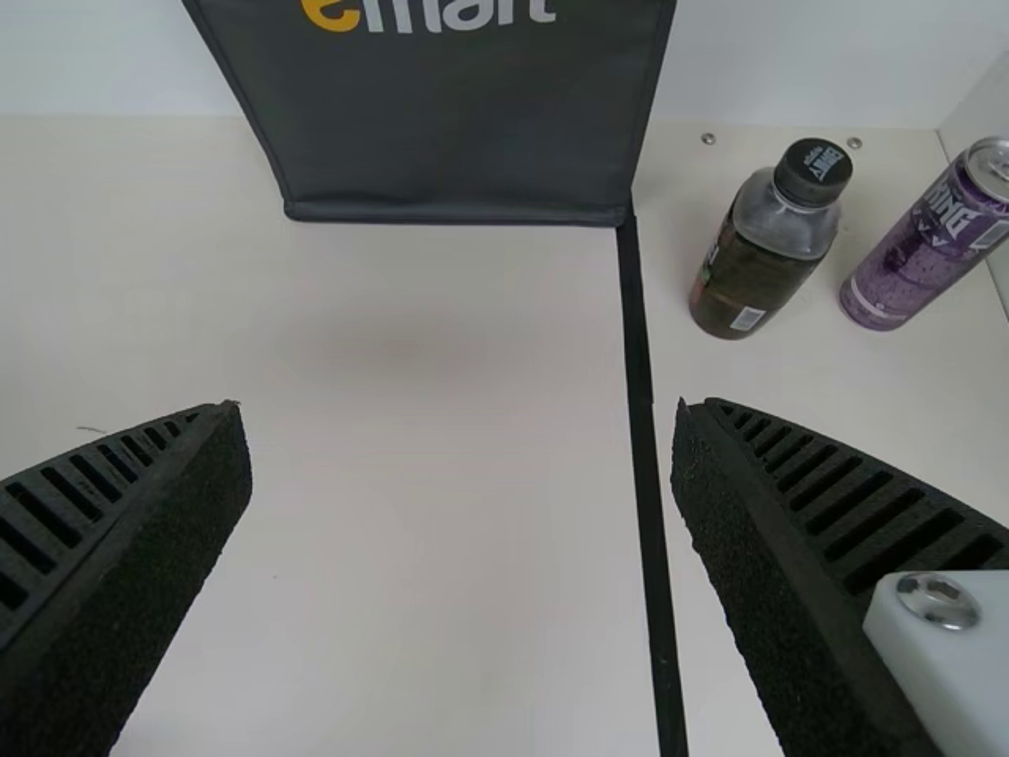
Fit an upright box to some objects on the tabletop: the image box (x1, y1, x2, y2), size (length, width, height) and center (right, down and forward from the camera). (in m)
dark plastic bottle: [691, 139, 853, 339]; [0.064, 0.046, 0.169]; [0.176, -0.082, 0.429] m

